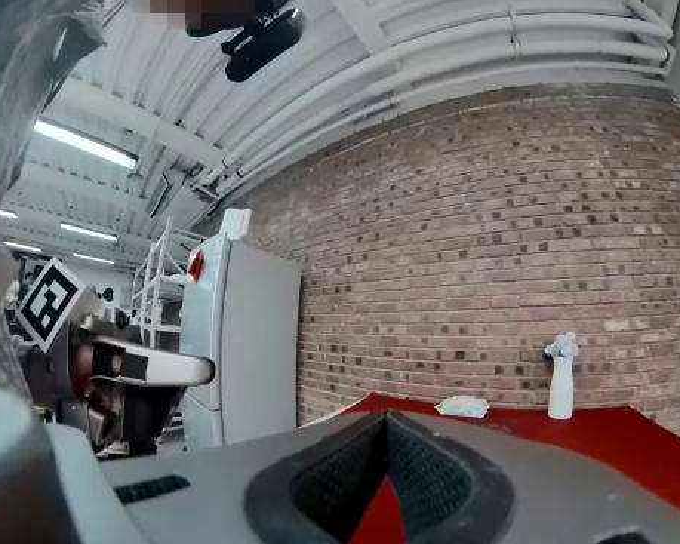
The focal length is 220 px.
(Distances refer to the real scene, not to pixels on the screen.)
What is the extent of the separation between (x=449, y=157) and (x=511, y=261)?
0.677 metres

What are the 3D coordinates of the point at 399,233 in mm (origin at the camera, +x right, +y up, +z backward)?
(313, 213, -1179)

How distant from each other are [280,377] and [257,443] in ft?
4.359

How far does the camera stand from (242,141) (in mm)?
2141

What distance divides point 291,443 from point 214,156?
2.801m

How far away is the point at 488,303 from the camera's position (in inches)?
32.37

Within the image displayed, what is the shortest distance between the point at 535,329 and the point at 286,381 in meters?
1.337

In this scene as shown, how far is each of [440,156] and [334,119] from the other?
858mm

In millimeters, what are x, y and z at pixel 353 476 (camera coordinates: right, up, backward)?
(2, -79, -67)

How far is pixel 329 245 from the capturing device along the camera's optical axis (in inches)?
58.04

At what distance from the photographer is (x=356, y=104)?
4.506ft

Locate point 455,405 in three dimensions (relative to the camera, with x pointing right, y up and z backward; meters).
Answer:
(0.428, -0.507, -0.683)

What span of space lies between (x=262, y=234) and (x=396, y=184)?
1.270 meters

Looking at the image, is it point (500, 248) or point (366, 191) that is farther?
point (366, 191)

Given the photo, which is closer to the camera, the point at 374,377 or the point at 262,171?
the point at 374,377

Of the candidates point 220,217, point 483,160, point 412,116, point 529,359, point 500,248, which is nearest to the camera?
point 529,359

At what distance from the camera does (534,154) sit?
0.812 metres

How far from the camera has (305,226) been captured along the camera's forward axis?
5.493 ft

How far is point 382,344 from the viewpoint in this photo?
42.81 inches

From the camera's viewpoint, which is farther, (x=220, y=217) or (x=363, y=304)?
(x=220, y=217)

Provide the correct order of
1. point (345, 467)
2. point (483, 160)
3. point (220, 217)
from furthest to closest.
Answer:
1. point (220, 217)
2. point (483, 160)
3. point (345, 467)

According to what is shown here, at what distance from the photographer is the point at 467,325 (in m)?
0.856

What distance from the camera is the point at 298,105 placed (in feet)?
4.793
